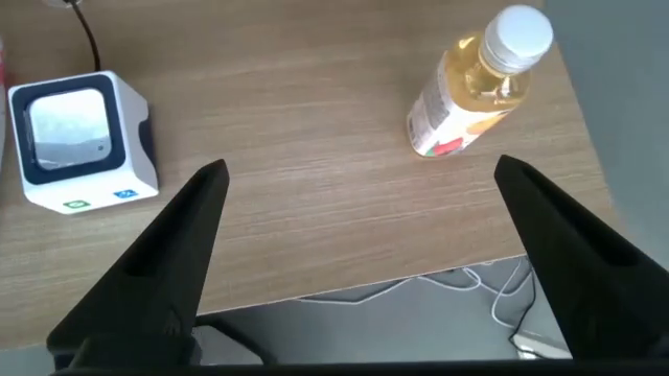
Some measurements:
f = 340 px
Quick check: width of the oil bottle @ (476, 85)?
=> Close to 2.7 inches.
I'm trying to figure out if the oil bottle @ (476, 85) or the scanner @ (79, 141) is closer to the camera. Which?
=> The oil bottle is nearer.
